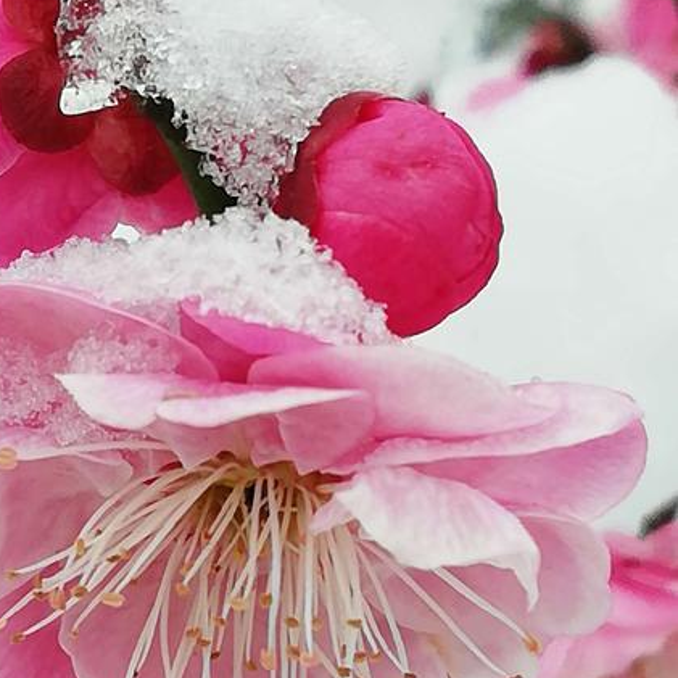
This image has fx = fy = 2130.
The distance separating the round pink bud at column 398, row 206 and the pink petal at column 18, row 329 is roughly 1.5 centimeters.
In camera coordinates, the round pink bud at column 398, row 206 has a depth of 8.2 centimeters.
